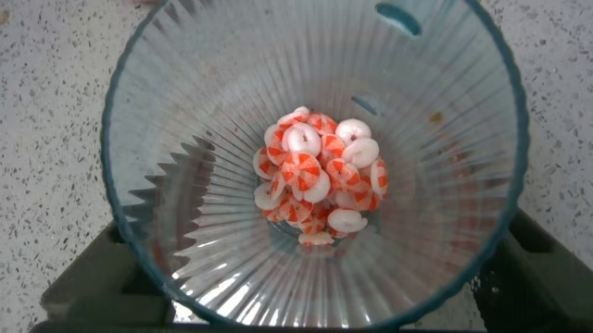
Q: Estimate how far from the lens the surface at x=38, y=156 is.
A: approximately 186 mm
Q: Work out which of the surface at x=19, y=304 and the surface at x=72, y=17 is closer to the camera.
A: the surface at x=19, y=304
Q: Distance between the surface at x=47, y=67 and the surface at x=49, y=259 please
A: approximately 124 mm
Q: How far back from the lens is the surface at x=49, y=259?
A: approximately 175 mm
Q: I'm wondering how far the surface at x=33, y=121 is from the surface at x=72, y=17.
A: approximately 75 mm
Q: please estimate depth for the surface at x=82, y=244
A: approximately 174 mm
Q: how far away is the surface at x=33, y=121 from the camera in this shot
A: approximately 190 mm
Q: Give an estimate of the distance between the surface at x=19, y=304 and the surface at x=38, y=156.
A: approximately 87 mm
